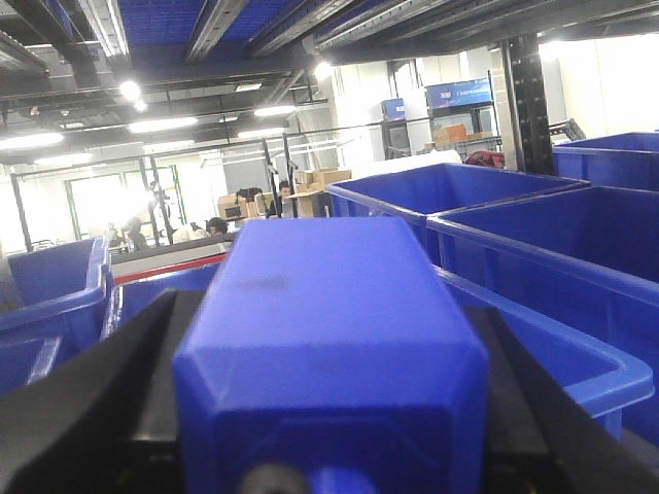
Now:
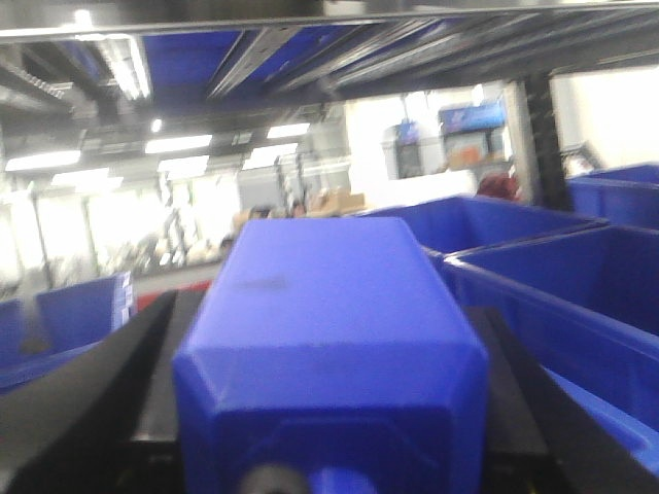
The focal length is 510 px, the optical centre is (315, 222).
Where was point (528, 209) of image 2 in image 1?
[511, 174]
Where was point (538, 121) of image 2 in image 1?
[522, 88]
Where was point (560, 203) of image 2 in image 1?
[544, 169]
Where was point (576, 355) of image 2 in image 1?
[556, 299]
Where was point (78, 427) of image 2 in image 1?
on the gripper
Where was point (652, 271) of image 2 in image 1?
[634, 227]
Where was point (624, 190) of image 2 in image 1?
[608, 156]
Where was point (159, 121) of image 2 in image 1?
[137, 83]
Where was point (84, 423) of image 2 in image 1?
on the gripper
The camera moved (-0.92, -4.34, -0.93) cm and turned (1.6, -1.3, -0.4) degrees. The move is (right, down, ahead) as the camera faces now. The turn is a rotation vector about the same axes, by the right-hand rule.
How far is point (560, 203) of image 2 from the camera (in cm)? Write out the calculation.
In image 1: (544, 169)
Lens distortion: small
With the camera's turn undone = (544, 169) rotated by (-1.6, 1.3, 0.4) degrees = (558, 185)
Parallax in y = 185 - 203 = -18 px
Pixels from centre = 185 - 222 = -37 px
Depth = (focal length * move down - pixels from centre * move ahead) / parallax = (510 * (-4.34) - (-37) * (-0.93)) / (-18) = (-2213.4 - 34.41) / (-18) = -2247.81 / (-18) = 124.9 cm
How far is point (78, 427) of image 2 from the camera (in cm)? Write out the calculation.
In image 1: it moves with the camera, so can't triangulate
Depth by eye ~ 6.8 cm
